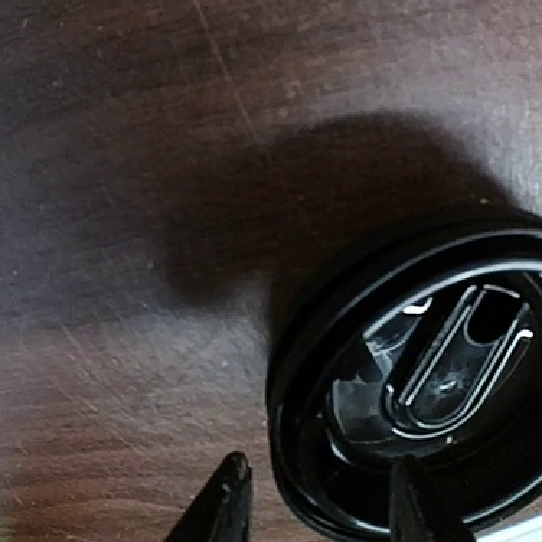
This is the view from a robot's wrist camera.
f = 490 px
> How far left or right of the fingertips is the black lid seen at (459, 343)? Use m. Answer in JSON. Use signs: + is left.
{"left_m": -0.031}
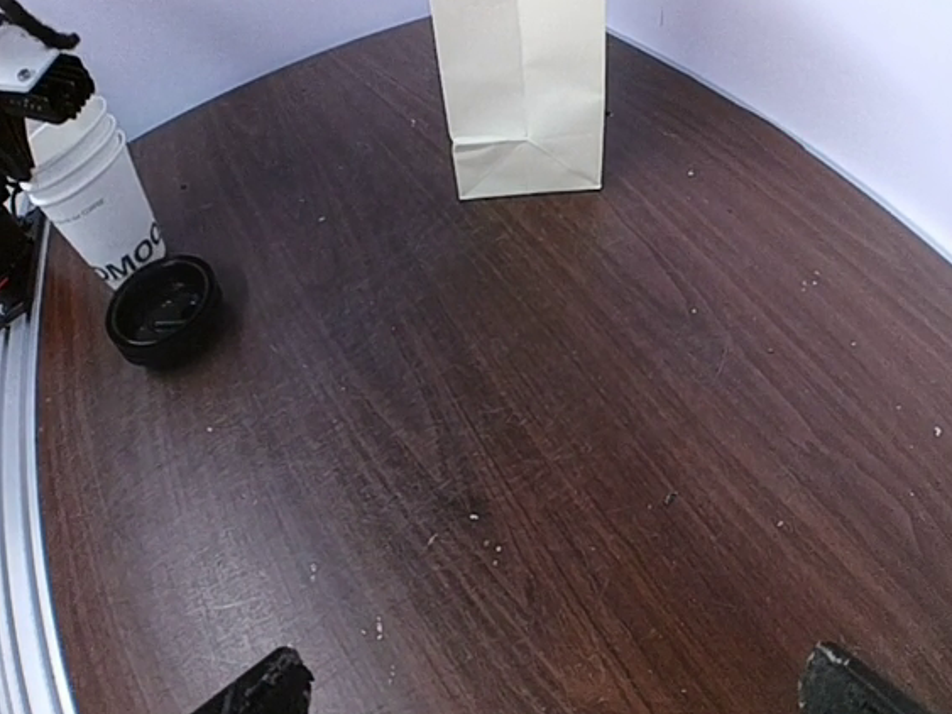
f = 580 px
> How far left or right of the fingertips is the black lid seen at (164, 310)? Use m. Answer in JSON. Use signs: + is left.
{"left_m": 0.288}
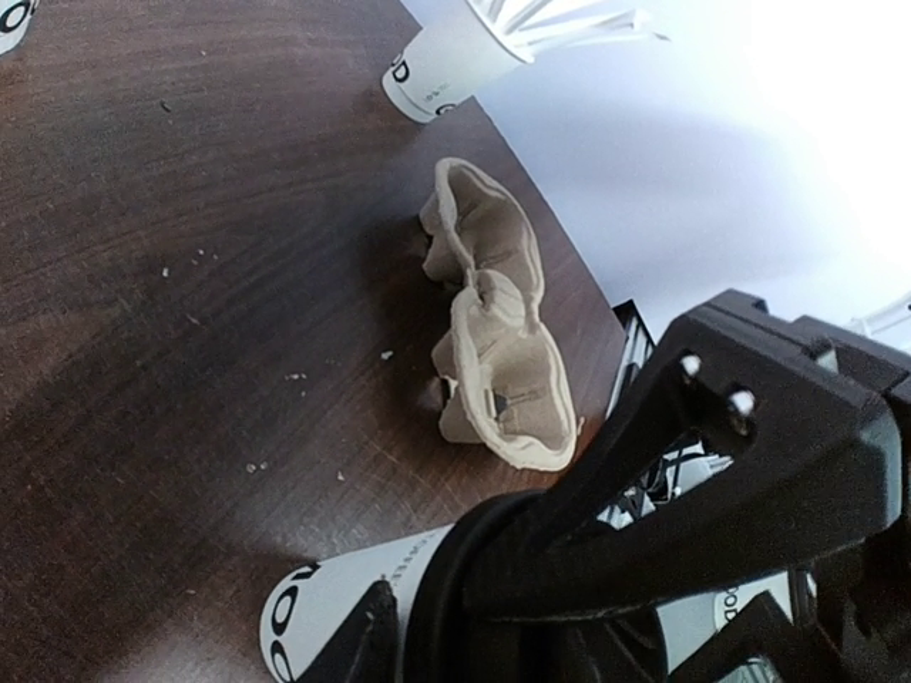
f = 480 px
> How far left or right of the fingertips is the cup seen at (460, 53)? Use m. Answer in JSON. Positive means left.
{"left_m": 0.011}
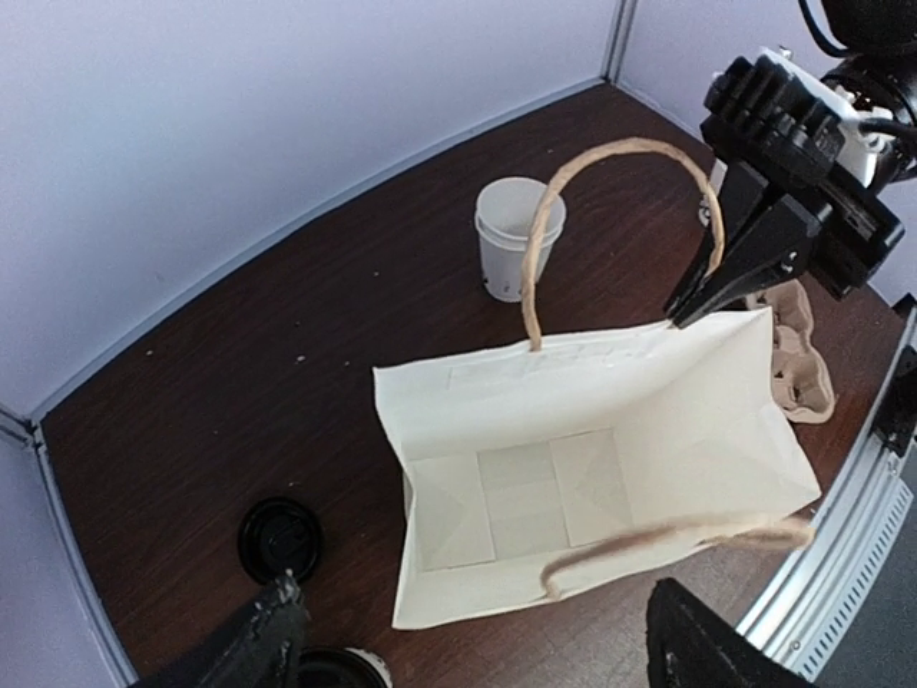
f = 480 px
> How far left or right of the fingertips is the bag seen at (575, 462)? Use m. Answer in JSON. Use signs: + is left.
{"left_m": -0.097}
